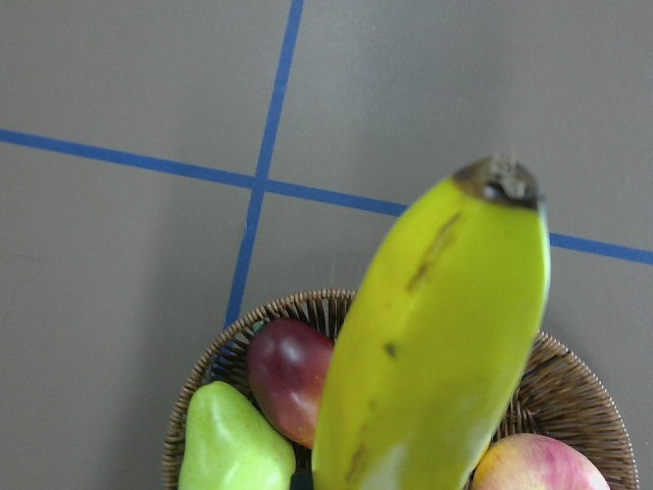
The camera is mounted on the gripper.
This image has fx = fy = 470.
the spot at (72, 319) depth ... 367 millimetres.
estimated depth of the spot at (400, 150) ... 382 millimetres.
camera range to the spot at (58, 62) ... 389 millimetres.
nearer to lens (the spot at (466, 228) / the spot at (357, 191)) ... The spot at (466, 228).
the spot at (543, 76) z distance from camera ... 388 millimetres.
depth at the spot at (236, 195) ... 378 millimetres.
